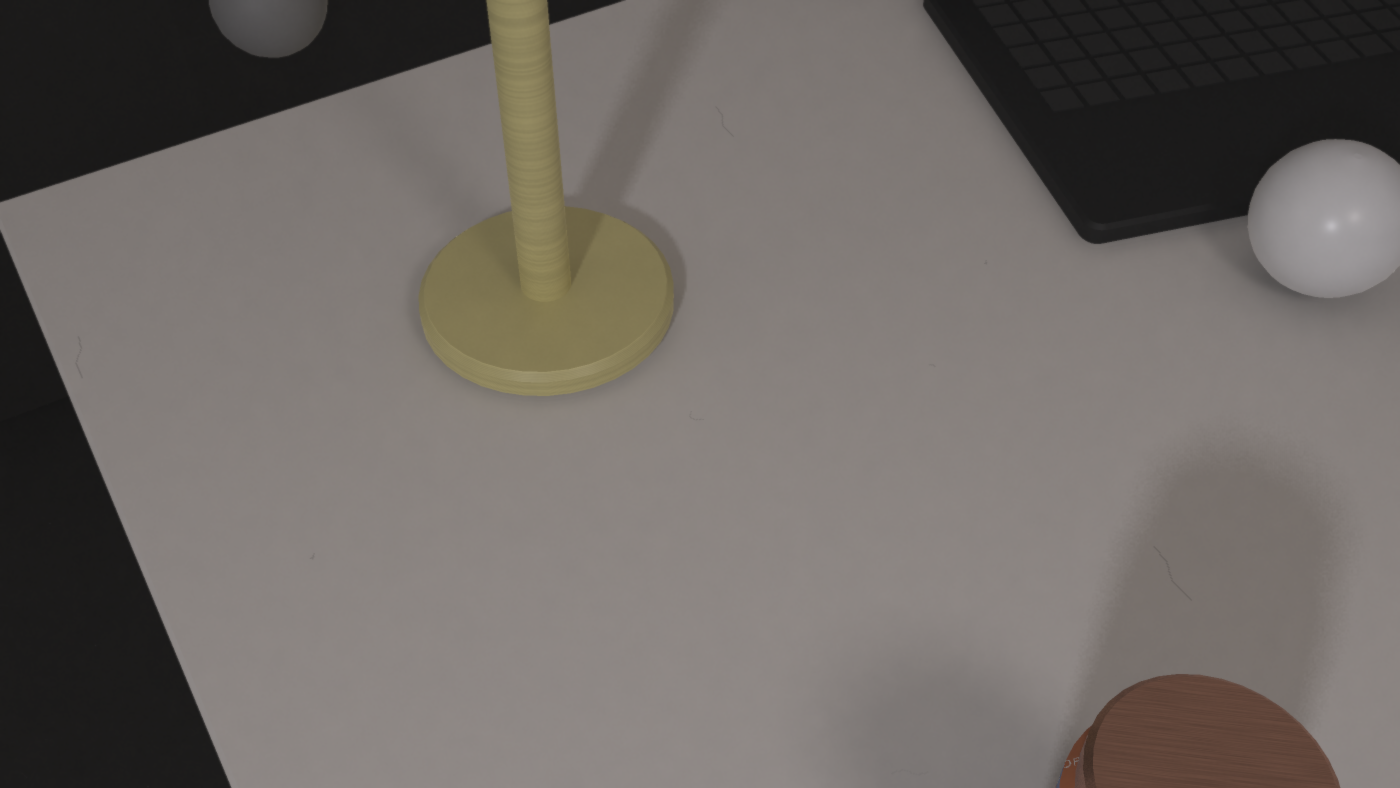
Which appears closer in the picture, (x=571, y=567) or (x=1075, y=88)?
(x=571, y=567)

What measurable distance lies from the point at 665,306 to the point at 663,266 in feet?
0.077

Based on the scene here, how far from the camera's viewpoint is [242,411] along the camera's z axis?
0.590 m

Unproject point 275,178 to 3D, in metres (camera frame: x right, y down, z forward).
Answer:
(-0.200, -0.102, 0.689)

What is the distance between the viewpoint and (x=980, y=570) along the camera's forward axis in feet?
1.765

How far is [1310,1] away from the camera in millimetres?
769

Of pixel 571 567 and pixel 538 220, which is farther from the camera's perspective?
pixel 538 220

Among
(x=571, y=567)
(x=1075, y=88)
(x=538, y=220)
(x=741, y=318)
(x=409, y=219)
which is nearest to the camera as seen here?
(x=571, y=567)

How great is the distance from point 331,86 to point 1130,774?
68.80 inches

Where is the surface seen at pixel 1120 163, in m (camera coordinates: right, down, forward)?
(0.195, -0.107, 0.679)

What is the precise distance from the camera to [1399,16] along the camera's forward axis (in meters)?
0.762

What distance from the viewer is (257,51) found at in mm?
544

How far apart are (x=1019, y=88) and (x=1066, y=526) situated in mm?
261

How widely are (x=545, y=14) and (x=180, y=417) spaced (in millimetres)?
222

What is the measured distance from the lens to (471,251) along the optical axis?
0.634 metres

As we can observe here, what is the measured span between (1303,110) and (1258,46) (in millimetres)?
53

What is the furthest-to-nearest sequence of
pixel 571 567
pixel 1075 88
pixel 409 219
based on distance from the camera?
pixel 1075 88
pixel 409 219
pixel 571 567

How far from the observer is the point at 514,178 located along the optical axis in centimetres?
56.8

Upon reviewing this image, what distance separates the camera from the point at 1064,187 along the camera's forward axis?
668 millimetres

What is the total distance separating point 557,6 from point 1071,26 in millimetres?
1406

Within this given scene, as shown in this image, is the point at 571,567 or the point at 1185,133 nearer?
the point at 571,567

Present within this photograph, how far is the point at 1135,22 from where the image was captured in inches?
29.75

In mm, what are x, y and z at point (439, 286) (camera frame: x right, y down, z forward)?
(-110, -46, 619)
